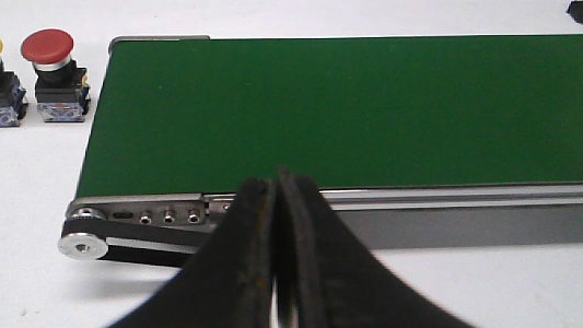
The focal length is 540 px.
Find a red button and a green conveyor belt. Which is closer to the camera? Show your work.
Red button: at (47, 47), depth: about 41.4 cm
Green conveyor belt: at (198, 116), depth: about 37.3 cm
Depths: 37.3 < 41.4
Answer: green conveyor belt
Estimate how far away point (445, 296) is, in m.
0.355
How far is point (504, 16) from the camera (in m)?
0.585
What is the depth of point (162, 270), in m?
0.362
